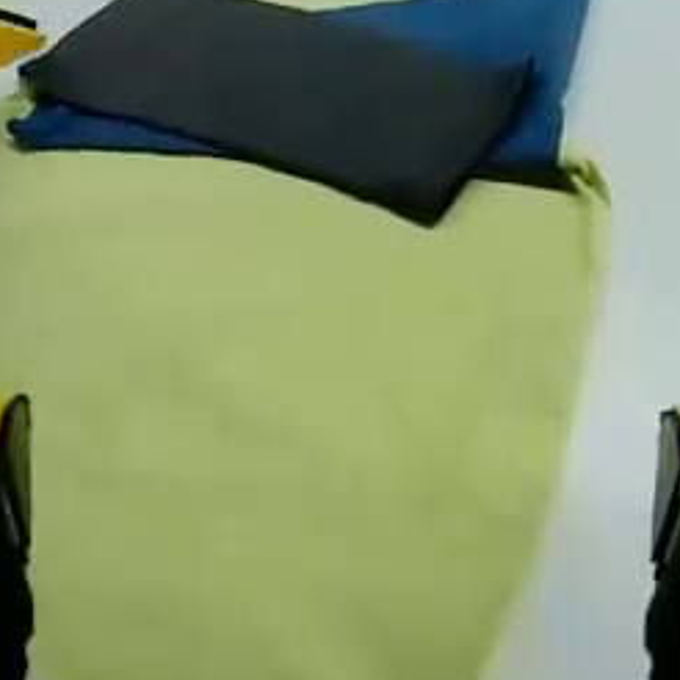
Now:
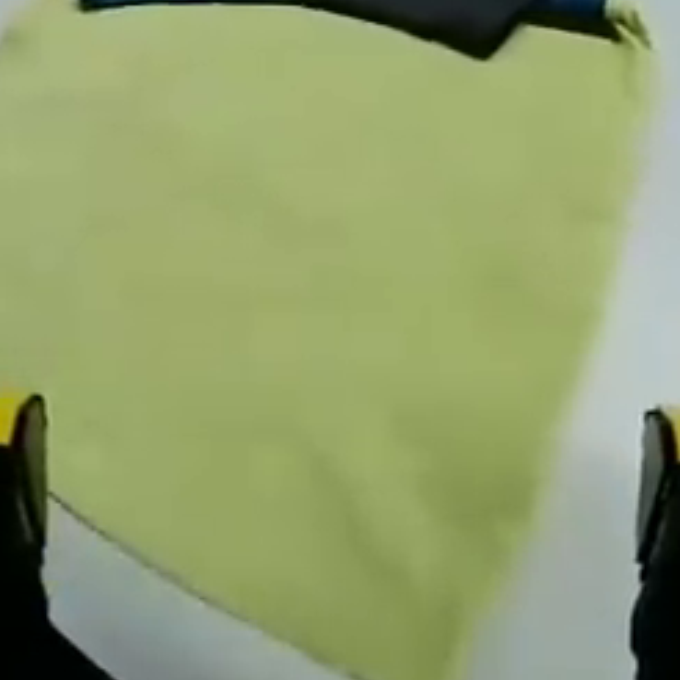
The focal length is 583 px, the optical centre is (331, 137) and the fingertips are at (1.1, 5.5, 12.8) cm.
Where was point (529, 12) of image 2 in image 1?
[477, 168]
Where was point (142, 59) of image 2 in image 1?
[79, 216]
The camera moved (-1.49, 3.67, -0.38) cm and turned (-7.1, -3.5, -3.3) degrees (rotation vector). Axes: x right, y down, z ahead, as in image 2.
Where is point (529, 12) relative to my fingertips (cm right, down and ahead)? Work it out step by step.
In image 1: (477, 168)
Lens distortion: too large to triangulate
Estimated depth ~ 22.6 cm
Right of the camera ~ 8.1 cm
Down from the camera ~ -5.1 cm
From the fingertips = (right, down, depth) - fingertips = (8.1, -5.1, 22.6) - (1.1, 5.5, 12.8) = (7.0, -10.6, 9.8) cm
Would the fingertips close on that exact spot? no
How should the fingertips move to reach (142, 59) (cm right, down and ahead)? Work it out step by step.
In image 1: (79, 216)
Lens distortion: too large to triangulate
Estimated depth ~ 27.0 cm
Right of the camera ~ -9.1 cm
Down from the camera ~ -3.8 cm
From the fingertips = (right, down, depth) - fingertips = (-9.1, -3.8, 27.0) - (1.1, 5.5, 12.8) = (-10.2, -9.3, 14.2) cm
Would the fingertips close on that exact spot? no
